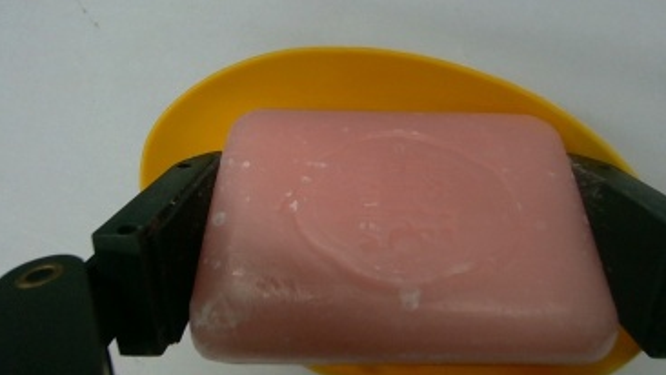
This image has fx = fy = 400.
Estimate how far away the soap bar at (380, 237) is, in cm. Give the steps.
Actual size ≈ 7.3 cm
Edges: (204, 237), (592, 237)
Size in pixels = 592 - 204 = 388 px
Depth = focal length × actual size / size in pixels = 400 × 7.3 / 388 = 7.5 cm
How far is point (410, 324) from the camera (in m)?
0.07
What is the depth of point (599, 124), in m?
0.14
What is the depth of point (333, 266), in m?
0.07
